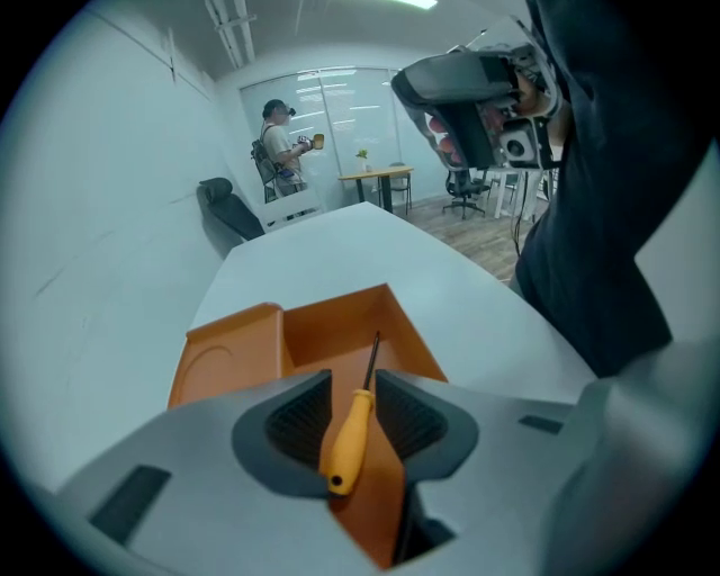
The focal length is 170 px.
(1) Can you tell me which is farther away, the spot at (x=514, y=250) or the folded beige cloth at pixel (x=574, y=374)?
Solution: I don't see any folded beige cloth in this image.
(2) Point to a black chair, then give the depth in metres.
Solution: (x=231, y=207), 0.923 m
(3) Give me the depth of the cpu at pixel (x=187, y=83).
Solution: I don't see any cpu in this image.
